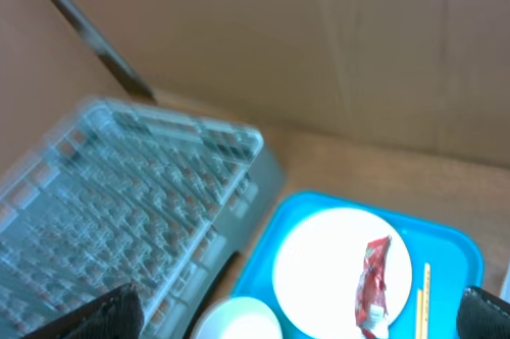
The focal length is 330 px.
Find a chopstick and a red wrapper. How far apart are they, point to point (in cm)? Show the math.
Chopstick: pixel (424, 293), depth ≈ 41.1 cm
Red wrapper: pixel (372, 322), depth ≈ 40.2 cm
Gap across the image ≈ 7.4 cm
Depth gap = 41.1 - 40.2 = 0.9 cm
Straight-line distance = √(gap across the image² + depth gap²) = √(7.4² + 0.9²) = 7.5 cm
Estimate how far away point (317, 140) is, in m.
0.63
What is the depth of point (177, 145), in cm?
65.5
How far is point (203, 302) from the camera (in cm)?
48.2
